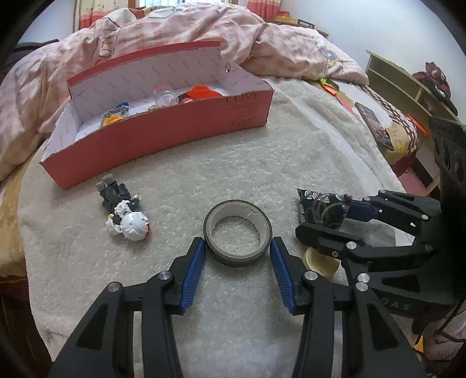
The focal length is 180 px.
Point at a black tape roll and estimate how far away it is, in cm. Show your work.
Location: (233, 208)
Edges: (208, 247), (267, 217)
Size in the image = √((267 - 208)² + (247 - 217)²) = 66 px
Actual size ≈ 4.8 cm
Distance = focal length · actual size / size in the image = 180 · 4.8 / 66 = 13.1 cm
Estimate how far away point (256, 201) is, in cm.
15.7
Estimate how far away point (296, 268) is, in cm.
8.3
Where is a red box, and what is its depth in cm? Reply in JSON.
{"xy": [186, 67], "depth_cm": 24.5}
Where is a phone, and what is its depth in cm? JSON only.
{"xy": [382, 138], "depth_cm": 31.7}
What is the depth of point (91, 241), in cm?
11.4
